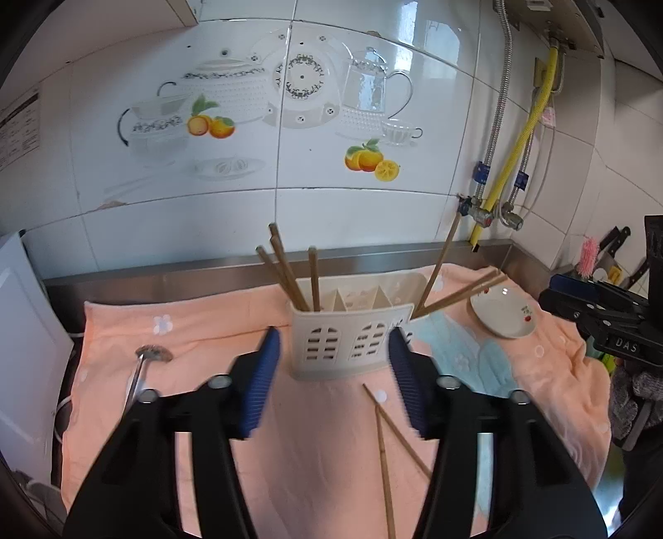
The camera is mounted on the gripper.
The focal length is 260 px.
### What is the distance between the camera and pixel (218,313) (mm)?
378

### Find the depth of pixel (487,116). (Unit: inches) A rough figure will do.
15

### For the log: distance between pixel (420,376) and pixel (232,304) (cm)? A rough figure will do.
36

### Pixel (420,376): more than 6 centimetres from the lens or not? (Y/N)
Y

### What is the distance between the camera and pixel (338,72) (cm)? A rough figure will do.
27

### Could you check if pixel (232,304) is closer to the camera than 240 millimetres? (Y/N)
N

